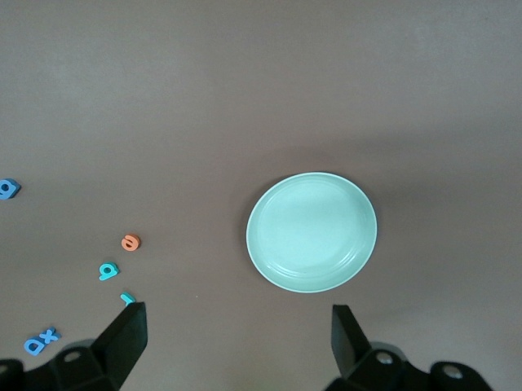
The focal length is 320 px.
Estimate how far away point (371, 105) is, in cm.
44.6
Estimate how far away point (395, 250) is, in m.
0.516
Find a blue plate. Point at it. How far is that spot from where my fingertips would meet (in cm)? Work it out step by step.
Where the fingertips would meet: at (242, 311), depth ~ 16.4 cm
Blue plate: at (312, 226), depth ~ 49.4 cm
Ahead = object depth - fingertip depth = 49.4 - 16.4 = 33.0 cm
Right of the fingertips ~ 8.9 cm
Down from the fingertips ~ -1.4 cm
Total distance = sqrt(ahead**2 + right**2 + down**2) = sqrt(33.0**2 + 8.9**2 + (-1.4)**2) = 34.2 cm
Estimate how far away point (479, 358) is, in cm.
59.0
